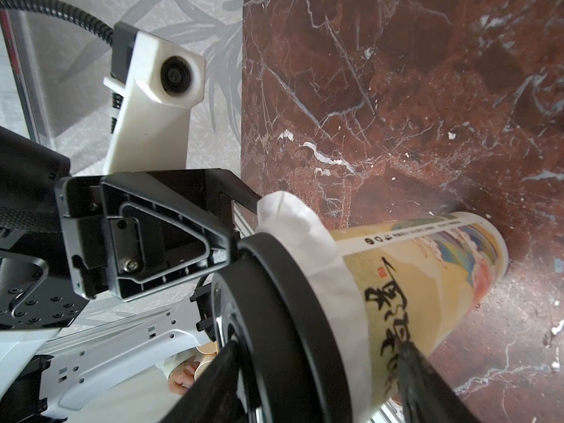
Operator question: how far should I jog the arm left/right and up/down to center on the white printed bracket @ [155, 86]?
(A) left by 9.2 centimetres / up by 8.3 centimetres
(B) left by 9.2 centimetres / down by 8.3 centimetres
(C) right by 9.2 centimetres / up by 8.3 centimetres
(D) right by 9.2 centimetres / down by 8.3 centimetres
(A)
How far forward must the end effector still travel before its fingertips come level with the white printed bracket @ [155, 86]?
(A) 5.7 centimetres
(B) 9.0 centimetres
(B)
